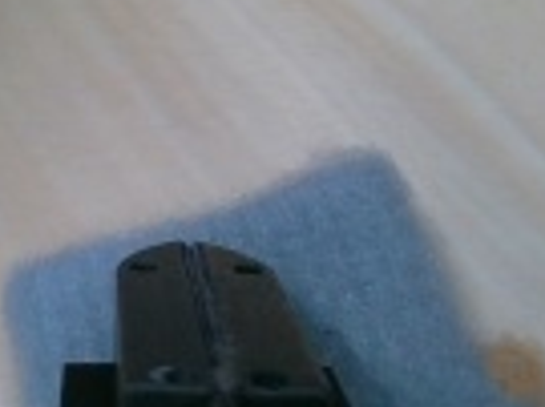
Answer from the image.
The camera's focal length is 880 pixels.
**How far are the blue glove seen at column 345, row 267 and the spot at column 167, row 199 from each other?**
3.8 cm

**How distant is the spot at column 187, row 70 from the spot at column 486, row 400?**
7.4 cm

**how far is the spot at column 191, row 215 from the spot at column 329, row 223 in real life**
2.6 cm

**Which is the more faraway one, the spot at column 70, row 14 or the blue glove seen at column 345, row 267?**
the spot at column 70, row 14

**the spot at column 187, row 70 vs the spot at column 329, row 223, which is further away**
the spot at column 187, row 70

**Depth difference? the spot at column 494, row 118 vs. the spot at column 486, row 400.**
3.9 cm

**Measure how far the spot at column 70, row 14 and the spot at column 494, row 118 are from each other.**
7.4 cm

